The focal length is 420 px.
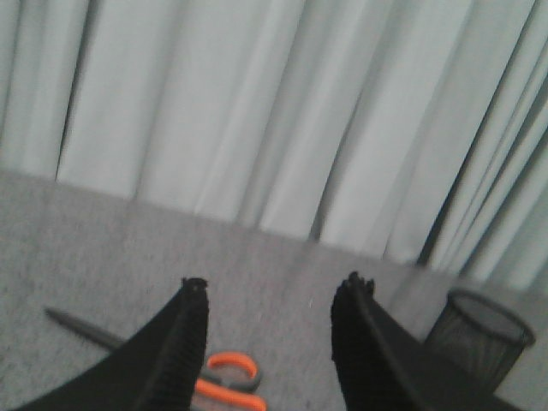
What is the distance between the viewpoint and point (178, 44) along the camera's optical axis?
56.1cm

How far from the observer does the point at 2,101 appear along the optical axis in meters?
0.52

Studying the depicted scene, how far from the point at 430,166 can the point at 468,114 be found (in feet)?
0.34

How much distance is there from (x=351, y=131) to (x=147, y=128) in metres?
0.32

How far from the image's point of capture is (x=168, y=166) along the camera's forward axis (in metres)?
0.63

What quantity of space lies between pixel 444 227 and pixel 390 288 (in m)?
0.21

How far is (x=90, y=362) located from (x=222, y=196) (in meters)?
0.34

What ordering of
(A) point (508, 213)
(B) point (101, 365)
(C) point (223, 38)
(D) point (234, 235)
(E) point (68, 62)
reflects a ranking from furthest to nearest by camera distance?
(A) point (508, 213), (D) point (234, 235), (C) point (223, 38), (E) point (68, 62), (B) point (101, 365)

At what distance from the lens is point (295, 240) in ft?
2.26

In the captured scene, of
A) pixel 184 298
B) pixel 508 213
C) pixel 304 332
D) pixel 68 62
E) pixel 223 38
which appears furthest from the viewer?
pixel 508 213

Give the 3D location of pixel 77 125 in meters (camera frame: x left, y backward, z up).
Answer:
(0.254, -0.549, 0.081)

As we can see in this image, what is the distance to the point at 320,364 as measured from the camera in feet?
1.41

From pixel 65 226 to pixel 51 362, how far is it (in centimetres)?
20.5

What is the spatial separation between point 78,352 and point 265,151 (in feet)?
1.31

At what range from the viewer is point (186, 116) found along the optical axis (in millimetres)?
607

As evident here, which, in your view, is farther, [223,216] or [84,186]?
[223,216]

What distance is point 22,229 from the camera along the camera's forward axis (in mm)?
454

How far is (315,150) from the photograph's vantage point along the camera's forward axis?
0.65 metres

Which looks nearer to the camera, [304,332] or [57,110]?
[304,332]

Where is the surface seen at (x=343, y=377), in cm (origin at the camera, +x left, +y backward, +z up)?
(-1.7, -10.4, -4.6)

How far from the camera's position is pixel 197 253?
0.54m

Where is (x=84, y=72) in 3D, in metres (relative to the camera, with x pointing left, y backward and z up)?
(0.235, -0.527, 0.144)
